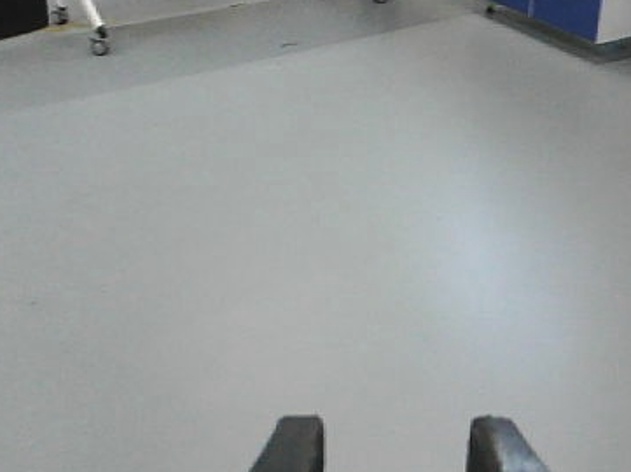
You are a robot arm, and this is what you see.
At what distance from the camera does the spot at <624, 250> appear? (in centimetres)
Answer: 207.0 cm
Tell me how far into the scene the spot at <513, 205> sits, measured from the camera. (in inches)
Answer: 90.3 in
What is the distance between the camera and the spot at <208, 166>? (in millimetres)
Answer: 2569 mm
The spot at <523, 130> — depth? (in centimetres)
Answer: 270.7 cm
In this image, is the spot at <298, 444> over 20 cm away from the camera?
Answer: no
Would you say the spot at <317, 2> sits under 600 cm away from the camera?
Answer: yes
